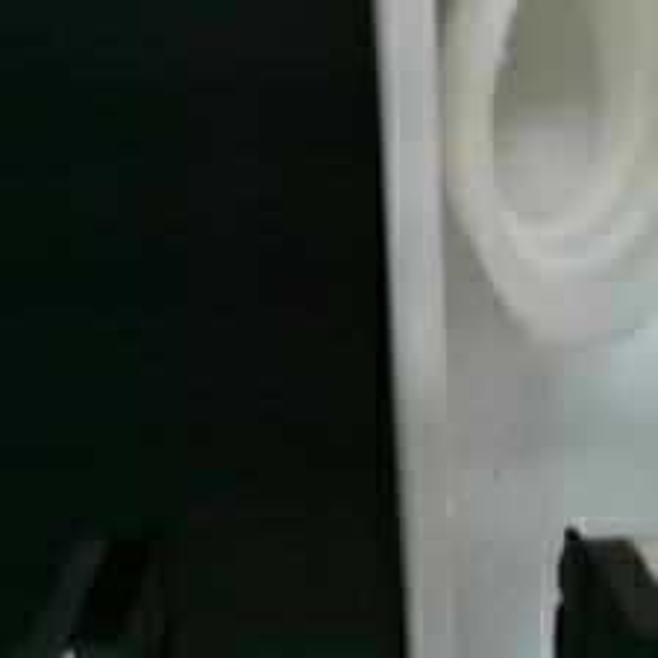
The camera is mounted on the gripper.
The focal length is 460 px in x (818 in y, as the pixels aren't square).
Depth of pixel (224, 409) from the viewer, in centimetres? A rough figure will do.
Approx. 8 centimetres.

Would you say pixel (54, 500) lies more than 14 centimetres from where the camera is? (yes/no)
No.

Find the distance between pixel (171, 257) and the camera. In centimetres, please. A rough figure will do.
Approx. 8 centimetres.

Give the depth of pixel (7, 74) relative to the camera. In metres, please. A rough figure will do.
Approx. 0.08 metres.

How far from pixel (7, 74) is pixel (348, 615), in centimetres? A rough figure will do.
Approx. 8 centimetres.

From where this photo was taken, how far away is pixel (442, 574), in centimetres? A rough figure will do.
Approx. 7 centimetres.

